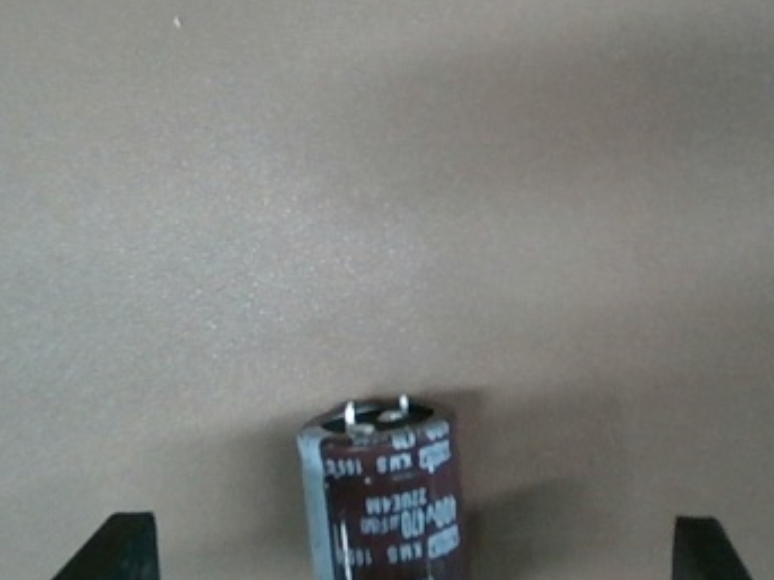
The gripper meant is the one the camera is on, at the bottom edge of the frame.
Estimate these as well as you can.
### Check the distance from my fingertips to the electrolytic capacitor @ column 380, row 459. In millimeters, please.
Looks like 25 mm.

